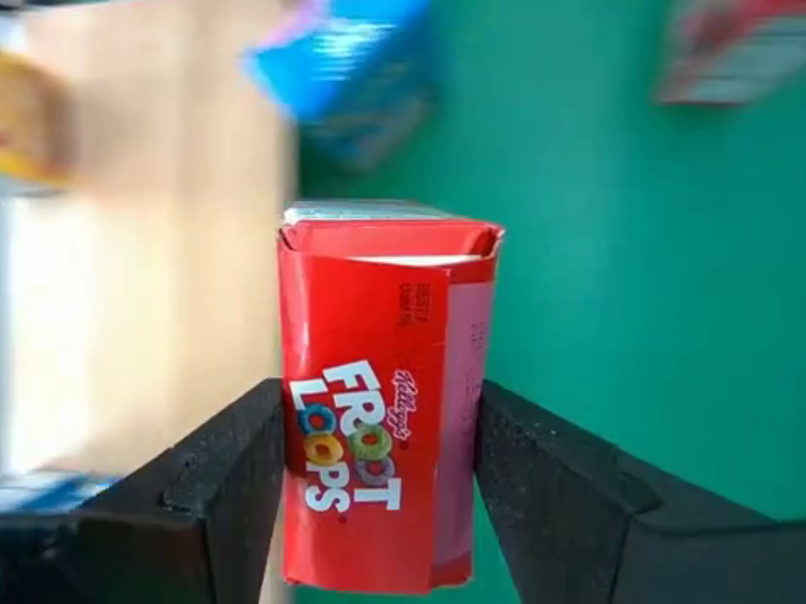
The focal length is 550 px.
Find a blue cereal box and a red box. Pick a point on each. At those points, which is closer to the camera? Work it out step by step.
Blue cereal box: pixel (341, 66), depth ≈ 22.5 cm
Red box: pixel (385, 260), depth ≈ 9.0 cm
Depths: 9.0 < 22.5
Answer: red box
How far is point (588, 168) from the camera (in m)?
0.317
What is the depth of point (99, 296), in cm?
34.4
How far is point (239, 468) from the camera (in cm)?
7.2
